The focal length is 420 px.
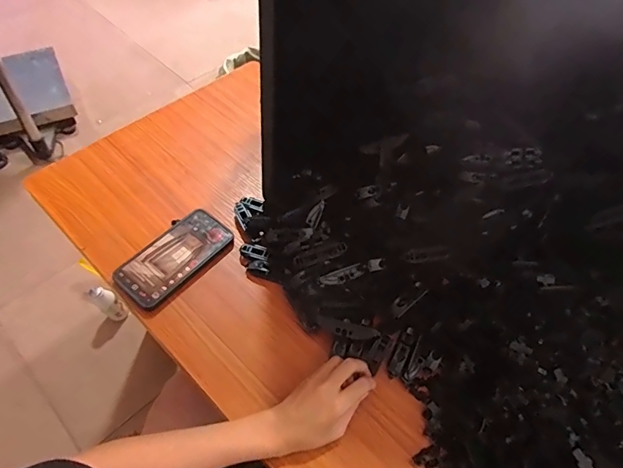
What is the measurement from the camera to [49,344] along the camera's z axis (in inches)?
45.39

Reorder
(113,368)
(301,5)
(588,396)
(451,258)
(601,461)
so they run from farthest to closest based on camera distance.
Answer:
1. (113,368)
2. (451,258)
3. (301,5)
4. (588,396)
5. (601,461)

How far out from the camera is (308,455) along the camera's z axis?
46.6 cm

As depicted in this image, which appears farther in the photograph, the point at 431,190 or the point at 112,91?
the point at 112,91

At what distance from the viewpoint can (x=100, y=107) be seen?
1.896 m

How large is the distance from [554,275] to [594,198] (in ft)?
0.435

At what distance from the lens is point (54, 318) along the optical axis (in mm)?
1204

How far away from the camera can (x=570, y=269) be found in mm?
591

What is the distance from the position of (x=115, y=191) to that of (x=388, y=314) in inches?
18.96

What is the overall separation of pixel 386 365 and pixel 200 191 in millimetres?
407

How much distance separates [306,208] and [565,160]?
1.313 ft

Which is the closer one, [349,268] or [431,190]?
[349,268]

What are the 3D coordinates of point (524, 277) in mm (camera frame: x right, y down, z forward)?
(295, 60, 586)

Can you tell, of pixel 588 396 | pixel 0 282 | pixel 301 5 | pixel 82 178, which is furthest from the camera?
pixel 0 282

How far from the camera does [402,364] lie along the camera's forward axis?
527 millimetres

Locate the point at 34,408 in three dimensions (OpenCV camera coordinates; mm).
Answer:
(-713, 446, 1077)

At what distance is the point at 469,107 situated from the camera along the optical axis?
67.9 cm

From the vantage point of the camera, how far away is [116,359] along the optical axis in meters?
1.149

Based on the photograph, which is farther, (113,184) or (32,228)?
(32,228)

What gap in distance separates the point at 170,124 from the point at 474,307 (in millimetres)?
594

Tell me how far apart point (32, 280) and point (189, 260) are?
1.022 m

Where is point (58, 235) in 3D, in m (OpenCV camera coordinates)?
(-0.843, 0.004, 1.397)

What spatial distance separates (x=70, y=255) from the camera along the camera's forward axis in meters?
1.377
